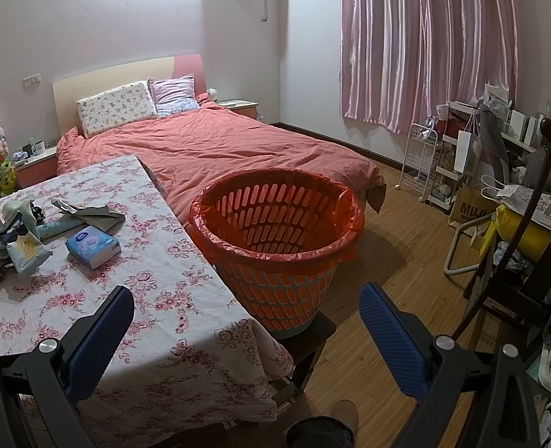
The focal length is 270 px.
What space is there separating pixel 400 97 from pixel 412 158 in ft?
1.87

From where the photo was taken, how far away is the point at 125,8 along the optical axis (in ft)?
5.23

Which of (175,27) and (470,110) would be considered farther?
(175,27)

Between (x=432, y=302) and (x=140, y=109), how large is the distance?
8.226 feet

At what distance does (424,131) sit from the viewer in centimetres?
180.5

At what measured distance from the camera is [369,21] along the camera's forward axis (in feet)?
6.30

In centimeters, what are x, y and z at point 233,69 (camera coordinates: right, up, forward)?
(-44.5, 173.4, 266.7)

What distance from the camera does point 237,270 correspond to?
1.211 feet

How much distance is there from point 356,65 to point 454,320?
2.37 metres

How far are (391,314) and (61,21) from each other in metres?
2.80

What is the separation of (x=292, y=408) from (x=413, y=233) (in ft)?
4.29

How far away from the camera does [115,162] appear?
588 millimetres

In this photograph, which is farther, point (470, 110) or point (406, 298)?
point (470, 110)

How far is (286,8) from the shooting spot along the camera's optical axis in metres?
2.55

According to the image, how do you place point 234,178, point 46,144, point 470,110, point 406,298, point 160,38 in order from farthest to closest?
point 160,38 → point 46,144 → point 470,110 → point 406,298 → point 234,178

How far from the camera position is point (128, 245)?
1.081 ft

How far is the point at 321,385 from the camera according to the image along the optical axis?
84.1cm

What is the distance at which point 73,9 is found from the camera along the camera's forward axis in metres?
1.27

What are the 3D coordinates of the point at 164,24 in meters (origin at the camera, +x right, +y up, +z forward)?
(-1.030, 1.931, 1.934)

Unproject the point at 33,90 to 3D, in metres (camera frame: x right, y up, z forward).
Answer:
(-2.046, 1.130, 1.404)

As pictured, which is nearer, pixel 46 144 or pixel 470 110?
pixel 470 110

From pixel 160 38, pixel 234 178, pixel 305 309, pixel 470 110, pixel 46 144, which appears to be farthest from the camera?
pixel 160 38

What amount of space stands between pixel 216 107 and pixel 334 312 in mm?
2009
